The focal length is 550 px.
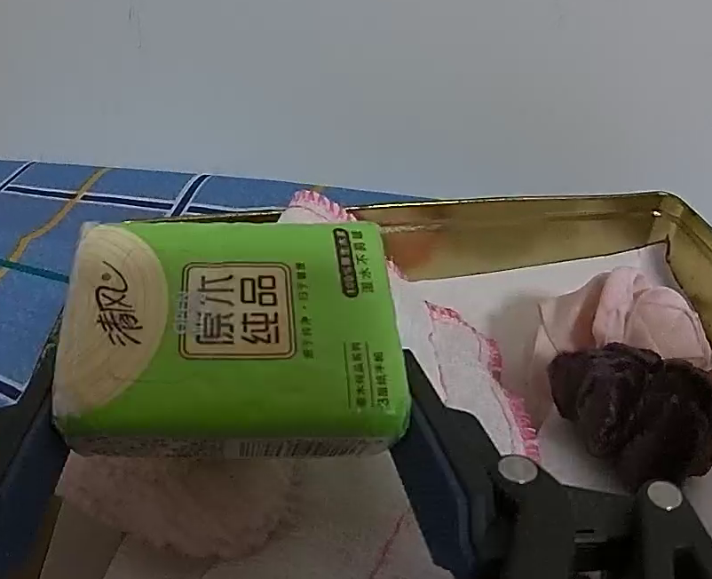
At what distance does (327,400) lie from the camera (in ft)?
0.31

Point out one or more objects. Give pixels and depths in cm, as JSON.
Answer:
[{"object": "green tissue pack", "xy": [235, 329], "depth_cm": 9.6}, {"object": "pale pink cloth", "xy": [646, 314], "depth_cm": 17.2}, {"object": "dark purple scrunchie", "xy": [629, 413], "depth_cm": 13.3}]

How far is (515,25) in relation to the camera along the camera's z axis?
0.812 ft

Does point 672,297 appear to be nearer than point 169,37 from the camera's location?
Yes

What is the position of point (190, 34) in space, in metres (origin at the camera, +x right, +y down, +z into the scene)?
(-0.092, -0.148, 0.279)

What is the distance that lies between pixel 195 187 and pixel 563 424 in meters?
0.26

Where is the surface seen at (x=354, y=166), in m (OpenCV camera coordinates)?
(0.000, -0.072, 0.317)

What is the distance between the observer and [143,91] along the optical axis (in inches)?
12.19

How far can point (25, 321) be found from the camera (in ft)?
0.76

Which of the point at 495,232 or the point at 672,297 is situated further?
the point at 495,232

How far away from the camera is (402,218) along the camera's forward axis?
0.23 meters

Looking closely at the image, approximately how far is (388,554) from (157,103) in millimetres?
299

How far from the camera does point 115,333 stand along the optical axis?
0.294 feet

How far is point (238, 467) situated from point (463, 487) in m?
0.05

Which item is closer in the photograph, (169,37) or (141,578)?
(141,578)

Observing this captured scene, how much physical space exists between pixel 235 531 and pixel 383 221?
0.15m

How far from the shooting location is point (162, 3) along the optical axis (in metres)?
0.27

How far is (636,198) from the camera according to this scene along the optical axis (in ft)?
0.79
